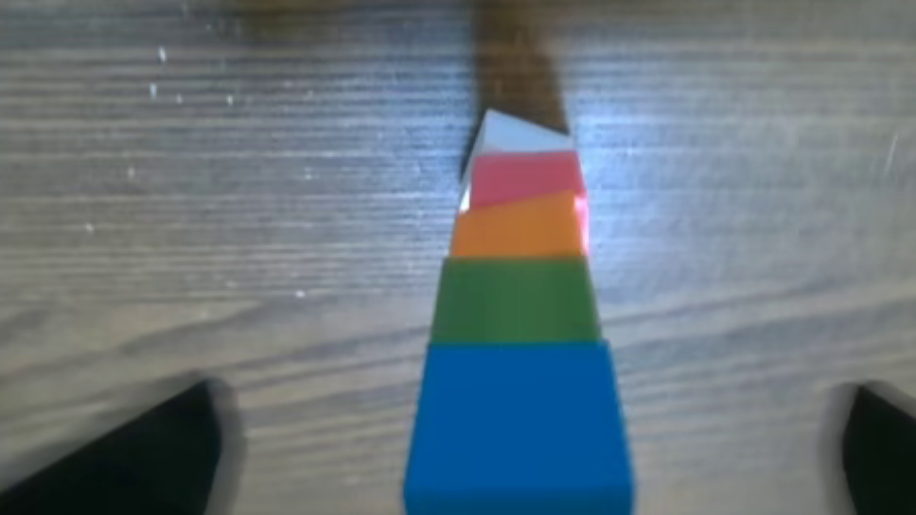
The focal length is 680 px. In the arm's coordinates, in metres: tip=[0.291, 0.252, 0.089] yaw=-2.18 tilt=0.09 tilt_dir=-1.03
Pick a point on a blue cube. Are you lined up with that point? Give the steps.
Blue cube: at (519, 493)
Spot straight below the gripper: (534, 412)
Offset right in the picture ≈ -0.001 m
Offset up in the picture ≈ 0.002 m
Picture right, in the arm's axes = (cos(yaw), sin(yaw)) = (cos(-2.18), sin(-2.18)) = (-0.572, -0.820)
Picture up, in the arm's axes = (-sin(yaw), cos(yaw)) = (0.820, -0.572)
Move = offset right * picture right + offset up * picture up = -0.001 * (-0.572, -0.820) + 0.002 * (0.820, -0.572) = (0.002, 0.000) m
Goal = tip + move = (0.291, 0.252) + (0.002, 0.000) = (0.293, 0.252) m
Distance to move = sqrt(0.002^2 + 0.000^2) = 0.002 m
Lined up (within 0.02 m)? 0.002 < 0.02, so yes
